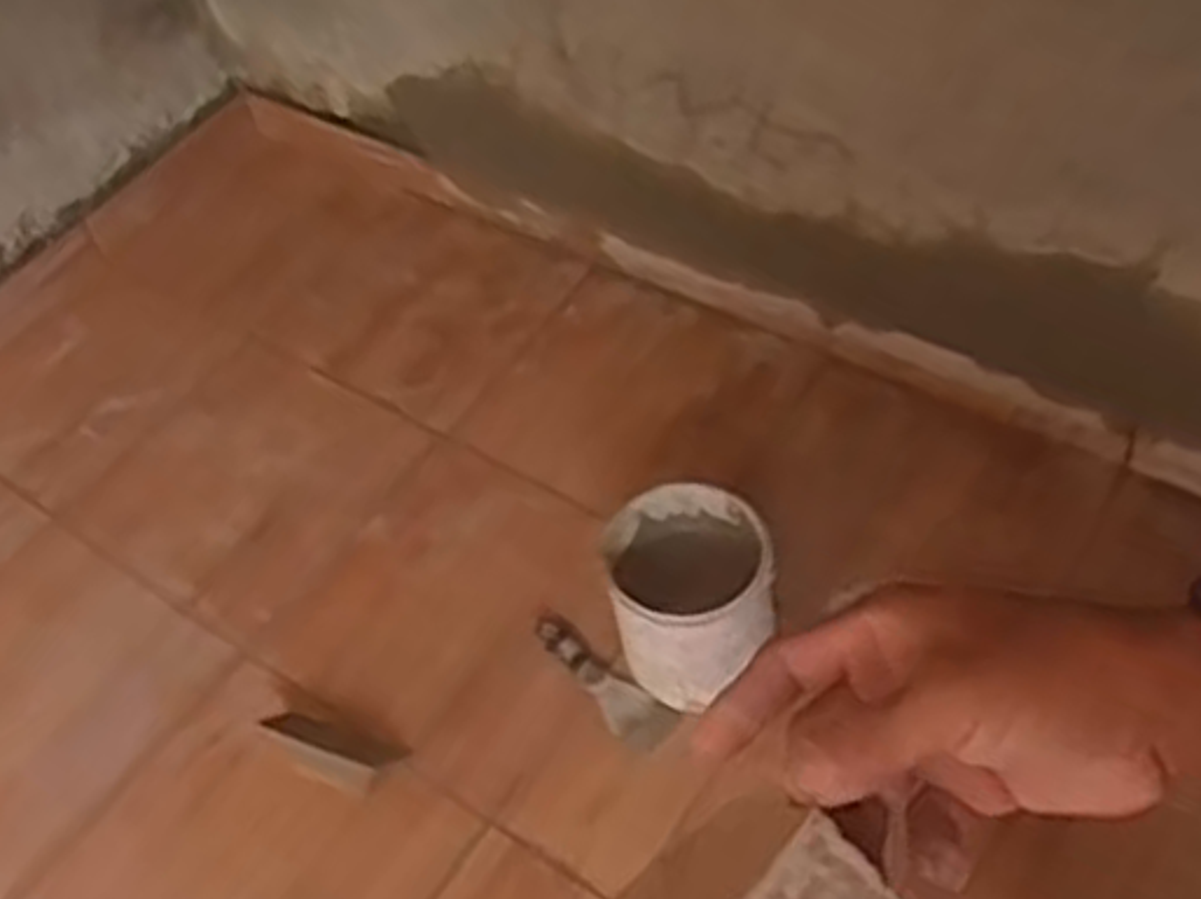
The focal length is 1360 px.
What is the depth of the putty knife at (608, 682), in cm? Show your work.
Opposite edges: (536, 622), (669, 735)
Real size across the line of sight ≈ 20.5 cm
Size in pixels = √((669 - 536)² + (735 - 622)²) = 175 px
Depth = focal length · real size / size in pixels = 1360 · 20.5 / 175 = 159.3 cm
